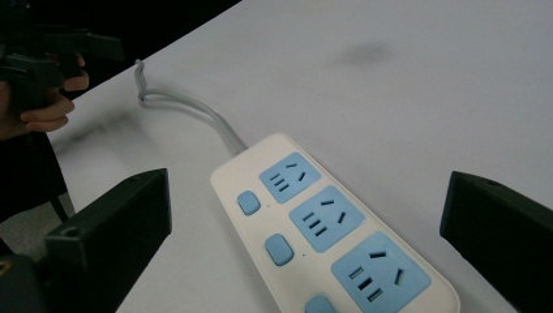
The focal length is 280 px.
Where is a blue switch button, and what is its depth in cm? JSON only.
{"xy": [277, 245], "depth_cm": 16.0}
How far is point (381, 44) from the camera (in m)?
0.330
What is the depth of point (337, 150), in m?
0.238
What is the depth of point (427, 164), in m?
0.202
